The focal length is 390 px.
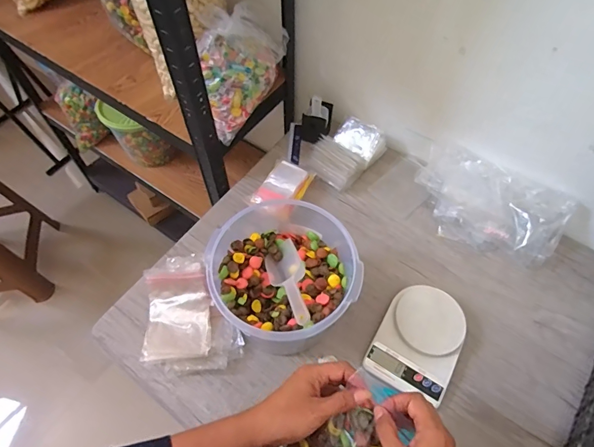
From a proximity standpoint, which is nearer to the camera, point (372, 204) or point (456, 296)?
point (456, 296)

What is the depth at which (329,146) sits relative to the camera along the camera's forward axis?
0.800m

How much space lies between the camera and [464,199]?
2.487 feet

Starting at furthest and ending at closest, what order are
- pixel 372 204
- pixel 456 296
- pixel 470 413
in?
pixel 372 204, pixel 456 296, pixel 470 413

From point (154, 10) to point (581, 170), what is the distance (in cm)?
72.3

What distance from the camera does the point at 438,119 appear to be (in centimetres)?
77.4

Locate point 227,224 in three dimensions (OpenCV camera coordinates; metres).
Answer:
(-0.103, 0.001, 0.579)

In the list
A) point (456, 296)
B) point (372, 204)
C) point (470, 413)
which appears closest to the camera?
point (470, 413)

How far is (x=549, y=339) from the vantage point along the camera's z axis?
26.66 inches

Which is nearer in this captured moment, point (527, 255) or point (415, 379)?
point (415, 379)

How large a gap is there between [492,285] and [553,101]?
12.77 inches

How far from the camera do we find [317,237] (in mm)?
642

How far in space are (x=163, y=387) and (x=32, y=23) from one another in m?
0.983

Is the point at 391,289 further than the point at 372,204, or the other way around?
the point at 372,204

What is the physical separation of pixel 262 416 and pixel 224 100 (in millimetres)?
561

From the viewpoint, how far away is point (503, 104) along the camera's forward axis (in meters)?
0.670

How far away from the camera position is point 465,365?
25.81 inches

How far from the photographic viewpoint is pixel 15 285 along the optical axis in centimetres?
133.5

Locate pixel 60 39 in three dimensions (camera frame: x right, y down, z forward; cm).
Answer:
(-59.8, -46.4, 95.9)

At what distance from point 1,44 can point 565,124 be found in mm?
1483

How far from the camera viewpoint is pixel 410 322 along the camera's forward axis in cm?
65.0

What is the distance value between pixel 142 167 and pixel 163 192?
0.105 metres

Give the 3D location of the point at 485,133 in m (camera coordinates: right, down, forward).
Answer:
(0.348, -0.167, 0.719)
